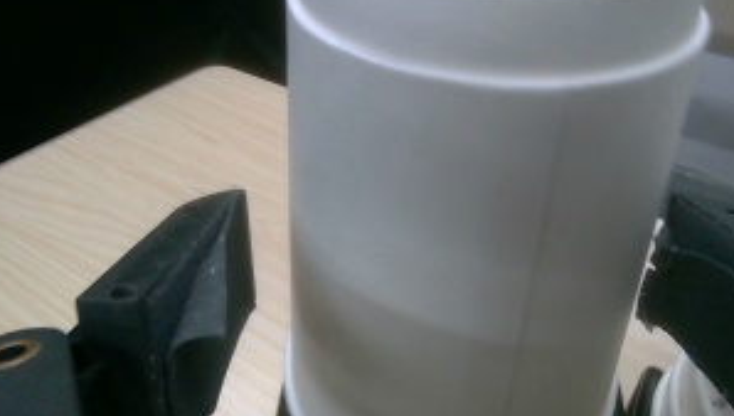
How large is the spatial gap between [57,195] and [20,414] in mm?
457

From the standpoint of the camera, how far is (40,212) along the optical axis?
0.438m

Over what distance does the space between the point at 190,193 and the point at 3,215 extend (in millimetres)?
142

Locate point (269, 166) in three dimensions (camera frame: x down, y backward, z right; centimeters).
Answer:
(-3.7, -47.3, -8.4)

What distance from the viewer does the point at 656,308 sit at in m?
0.094

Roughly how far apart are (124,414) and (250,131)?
46.7 cm

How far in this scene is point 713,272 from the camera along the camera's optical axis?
7.9 cm

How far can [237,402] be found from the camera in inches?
11.99

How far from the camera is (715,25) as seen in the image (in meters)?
1.189

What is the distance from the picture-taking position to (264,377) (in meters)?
0.315

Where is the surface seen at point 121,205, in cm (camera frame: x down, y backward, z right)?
(-0.2, -44.1, -19.5)

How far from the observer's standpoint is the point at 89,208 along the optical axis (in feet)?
1.447

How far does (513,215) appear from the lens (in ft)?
0.230

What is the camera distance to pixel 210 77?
60.3 cm

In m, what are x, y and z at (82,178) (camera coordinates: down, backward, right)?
(-0.026, -0.472, -0.243)
